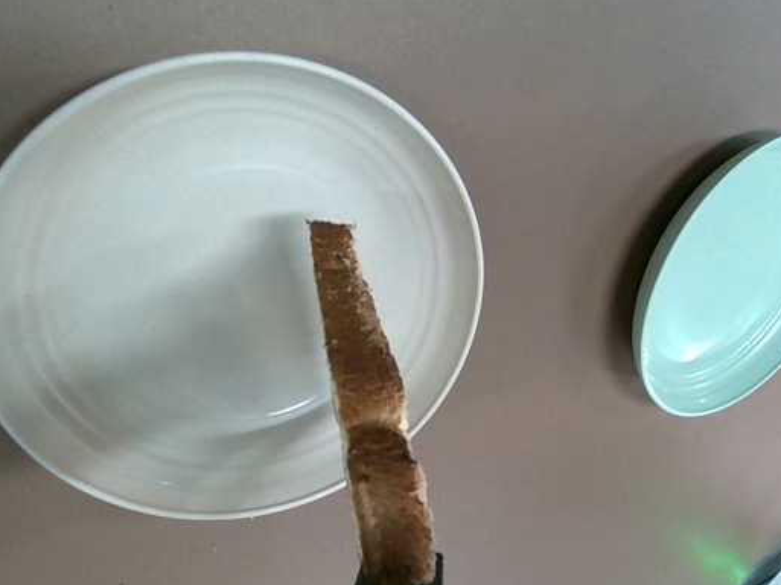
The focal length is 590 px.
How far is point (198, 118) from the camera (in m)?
0.208
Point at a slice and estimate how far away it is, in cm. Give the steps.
Pixel: (370, 412)
Edges: (337, 413), (406, 401)
Size in pixels = √((406 - 337)² + (413 - 401)²) = 70 px
Real size ≈ 1.6 cm
Depth = focal length · real size / size in pixels = 590 · 1.6 / 70 = 13.5 cm
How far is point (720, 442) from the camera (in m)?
0.521
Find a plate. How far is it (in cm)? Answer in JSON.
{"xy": [131, 297], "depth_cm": 22.0}
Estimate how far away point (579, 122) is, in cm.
29.3
